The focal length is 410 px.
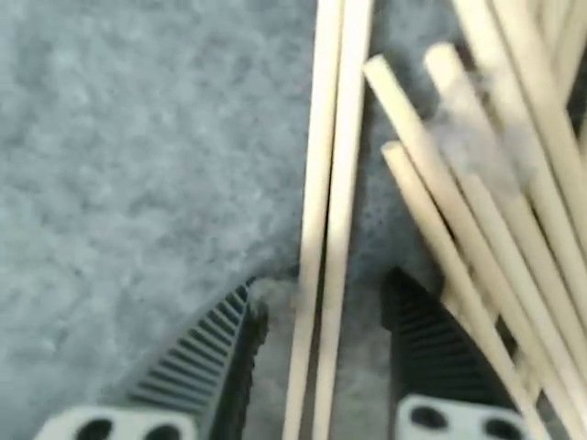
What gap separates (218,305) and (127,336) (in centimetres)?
3.9

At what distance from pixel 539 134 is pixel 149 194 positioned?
90mm

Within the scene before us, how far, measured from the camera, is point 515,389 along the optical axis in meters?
0.118

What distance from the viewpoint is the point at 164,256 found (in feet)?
0.374

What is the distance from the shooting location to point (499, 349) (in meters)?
0.112

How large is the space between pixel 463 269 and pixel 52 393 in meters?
0.140

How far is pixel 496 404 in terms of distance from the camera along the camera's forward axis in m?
0.078

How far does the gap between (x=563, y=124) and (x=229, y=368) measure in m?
0.086

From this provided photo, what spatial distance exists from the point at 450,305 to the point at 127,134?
3.70 inches

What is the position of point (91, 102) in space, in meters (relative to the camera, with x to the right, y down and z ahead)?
(-0.046, -0.027, 0.095)

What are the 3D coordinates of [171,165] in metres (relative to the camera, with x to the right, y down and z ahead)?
(-0.030, -0.014, 0.101)

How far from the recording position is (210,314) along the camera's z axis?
10.6 cm

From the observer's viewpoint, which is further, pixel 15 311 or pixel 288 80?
pixel 15 311

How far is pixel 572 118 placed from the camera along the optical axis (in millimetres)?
93

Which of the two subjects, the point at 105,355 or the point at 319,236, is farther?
the point at 105,355

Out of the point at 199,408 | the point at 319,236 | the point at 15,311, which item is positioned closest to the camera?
the point at 199,408

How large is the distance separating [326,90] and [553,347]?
0.293ft

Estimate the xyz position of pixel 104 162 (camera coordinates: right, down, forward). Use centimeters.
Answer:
(-4.6, -1.4, 10.2)

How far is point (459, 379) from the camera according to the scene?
8.4 centimetres

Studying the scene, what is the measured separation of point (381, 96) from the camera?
8.5cm

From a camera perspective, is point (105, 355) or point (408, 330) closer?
point (408, 330)

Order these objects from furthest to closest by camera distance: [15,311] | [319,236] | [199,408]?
[15,311]
[319,236]
[199,408]

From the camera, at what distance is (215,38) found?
87 millimetres
